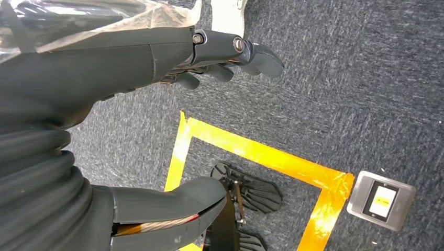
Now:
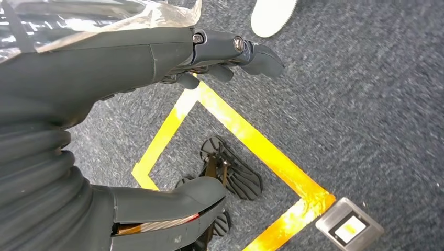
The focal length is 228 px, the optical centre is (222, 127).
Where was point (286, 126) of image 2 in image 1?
[278, 126]
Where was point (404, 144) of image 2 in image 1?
[390, 98]
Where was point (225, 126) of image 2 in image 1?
[225, 149]
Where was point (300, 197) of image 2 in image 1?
[320, 189]
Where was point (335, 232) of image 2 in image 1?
[370, 210]
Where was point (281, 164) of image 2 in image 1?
[289, 163]
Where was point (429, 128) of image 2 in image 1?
[403, 75]
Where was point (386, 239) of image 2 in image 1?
[421, 196]
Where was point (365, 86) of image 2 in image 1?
[331, 62]
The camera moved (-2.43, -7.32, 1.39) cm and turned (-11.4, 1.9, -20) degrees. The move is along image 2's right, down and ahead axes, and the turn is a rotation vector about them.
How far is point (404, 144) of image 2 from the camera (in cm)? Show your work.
Same point in image 1: (390, 98)
Lens distortion: small
Without the rotation = (390, 98) rotated by (11.4, -1.9, 20) degrees = (389, 111)
Parallax in y = 111 − 144 = -33 px
Pixels from centre = 111 − 127 = -16 px
Depth = (focal length × move down − pixels from centre × move ahead) / parallax = (228 × (-7.32) − (-16) × 1.39) / (-33) = (-1668.96 − (-22.24)) / (-33) = -1646.72 / (-33) = 49.9 cm
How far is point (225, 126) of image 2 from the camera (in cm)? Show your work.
Same point in image 1: (225, 149)
Lens distortion: small
Without the rotation = (225, 149) rotated by (11.4, -1.9, 20) degrees = (218, 103)
Parallax in y = 103 − 126 = -23 px
Pixels from centre = 103 − 127 = -24 px
Depth = (focal length × move down − pixels from centre × move ahead) / parallax = (228 × (-7.32) − (-24) × 1.39) / (-23) = (-1668.96 − (-33.36)) / (-23) = -1635.6 / (-23) = 71.1 cm
